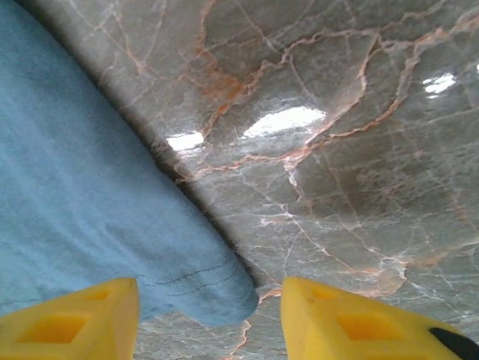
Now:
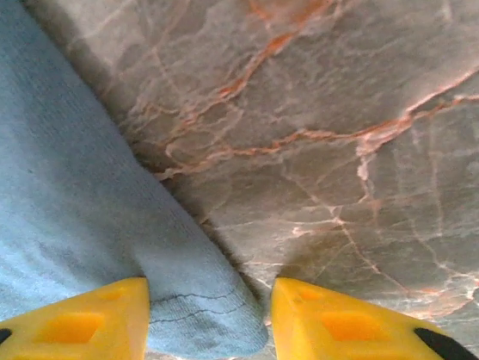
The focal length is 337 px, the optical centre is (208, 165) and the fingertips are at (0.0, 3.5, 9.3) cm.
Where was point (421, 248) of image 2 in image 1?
[351, 235]
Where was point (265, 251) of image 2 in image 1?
[247, 236]
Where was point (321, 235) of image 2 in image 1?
[280, 224]
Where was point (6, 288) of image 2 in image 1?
[87, 256]
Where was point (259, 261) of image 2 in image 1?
[244, 244]
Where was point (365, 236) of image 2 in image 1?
[310, 226]
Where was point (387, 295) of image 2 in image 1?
[342, 275]
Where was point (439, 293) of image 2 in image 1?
[379, 273]
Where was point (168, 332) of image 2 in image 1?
[182, 303]
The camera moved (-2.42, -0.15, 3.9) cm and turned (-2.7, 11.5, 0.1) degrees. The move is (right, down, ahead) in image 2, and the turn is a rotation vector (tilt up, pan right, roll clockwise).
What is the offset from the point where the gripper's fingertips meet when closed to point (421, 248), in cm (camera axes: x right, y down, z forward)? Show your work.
In image 1: (351, 235)
Lens distortion: small
Without the rotation = (351, 235) rotated by (2.7, -11.5, -0.1) degrees = (276, 215)
Shift in x = 276 - 421 = -145 px
Pixels from centre = 276 - 208 = 68 px
Depth = (focal length * move right - pixels from centre * move ahead) / shift = (337 * (-2.42) - 68 * 3.9) / (-145) = (-815.54 - 265.2) / (-145) = -1080.74 / (-145) = 7.5 cm
Right of the camera = (x - centre x) * depth / focal length = (421 - 208) * 7.5 / 337 = 4.7 cm
Down from the camera = (y - centre y) * depth / focal length = (248 - 165) * 7.5 / 337 = 1.8 cm
Offset = (right, down, depth) - fingertips = (4.7, 1.8, 7.5) - (0.0, 3.5, 9.3) = (4.7, -1.7, -1.8) cm
Is that point where the fingertips would close? no
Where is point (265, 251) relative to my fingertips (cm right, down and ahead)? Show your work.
In image 1: (247, 236)
Lens distortion: small
Without the rotation = (247, 236) rotated by (2.7, -11.5, -0.1) degrees = (179, 219)
Shift in x = 179 - 265 = -86 px
Pixels from centre = 179 - 208 = -29 px
Depth = (focal length * move right - pixels from centre * move ahead) / shift = (337 * (-2.42) - (-29) * 3.9) / (-86) = (-815.54 - (-113.1)) / (-86) = -702.44 / (-86) = 8.2 cm
Right of the camera = (x - centre x) * depth / focal length = (265 - 208) * 8.2 / 337 = 1.4 cm
Down from the camera = (y - centre y) * depth / focal length = (251 - 165) * 8.2 / 337 = 2.1 cm
Offset = (right, down, depth) - fingertips = (1.4, 2.1, 8.2) - (0.0, 3.5, 9.3) = (1.4, -1.4, -1.1) cm
Is that point where the fingertips would close? no
